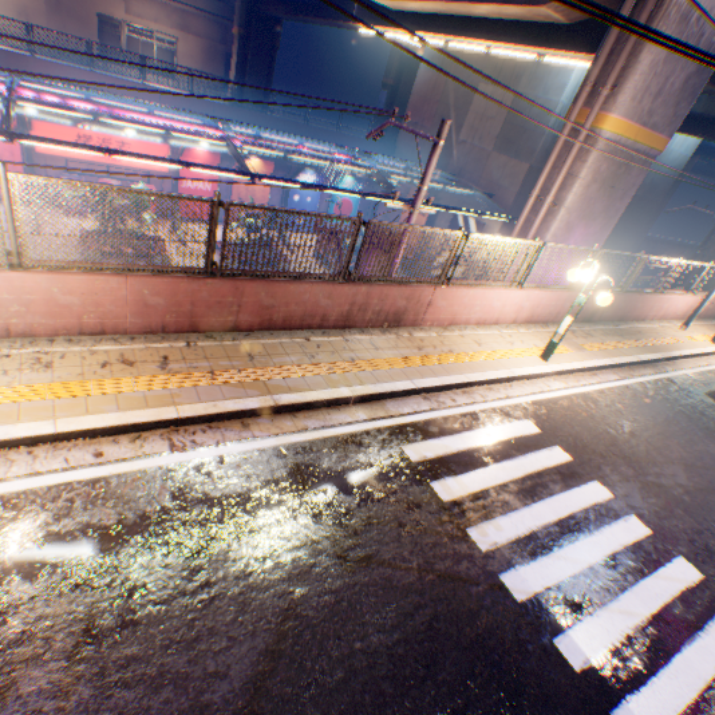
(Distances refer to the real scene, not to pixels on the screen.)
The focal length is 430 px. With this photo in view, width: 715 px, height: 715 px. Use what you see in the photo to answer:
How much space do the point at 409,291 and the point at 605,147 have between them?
755 centimetres

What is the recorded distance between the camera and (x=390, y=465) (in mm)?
6218

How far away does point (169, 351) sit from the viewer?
6.58 m

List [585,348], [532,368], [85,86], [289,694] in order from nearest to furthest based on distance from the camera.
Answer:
[289,694] < [532,368] < [585,348] < [85,86]

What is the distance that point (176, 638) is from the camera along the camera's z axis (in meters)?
3.57

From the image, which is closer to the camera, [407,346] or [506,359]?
[407,346]

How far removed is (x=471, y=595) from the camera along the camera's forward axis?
4.83 m

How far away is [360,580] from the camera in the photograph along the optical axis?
4563 mm

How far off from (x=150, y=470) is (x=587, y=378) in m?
10.1

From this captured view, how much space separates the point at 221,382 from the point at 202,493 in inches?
74.9

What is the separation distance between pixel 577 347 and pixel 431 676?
10012 mm

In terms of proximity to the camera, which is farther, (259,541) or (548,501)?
(548,501)

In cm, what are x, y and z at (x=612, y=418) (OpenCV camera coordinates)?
(546, 134, 948)

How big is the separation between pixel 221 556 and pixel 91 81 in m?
27.1

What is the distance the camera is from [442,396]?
8172 millimetres

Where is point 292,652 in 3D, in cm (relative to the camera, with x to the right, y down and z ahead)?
(-60, 271, 376)

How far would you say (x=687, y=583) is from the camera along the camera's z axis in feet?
19.7

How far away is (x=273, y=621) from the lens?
3932 millimetres

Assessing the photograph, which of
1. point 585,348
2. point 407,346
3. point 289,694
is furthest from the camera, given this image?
point 585,348

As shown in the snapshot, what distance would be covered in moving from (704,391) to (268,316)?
1231 centimetres

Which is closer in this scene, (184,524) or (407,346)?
(184,524)

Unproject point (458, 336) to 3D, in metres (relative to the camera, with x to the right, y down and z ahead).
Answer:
(2.34, -0.46, 10.23)

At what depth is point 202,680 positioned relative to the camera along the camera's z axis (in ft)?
11.1
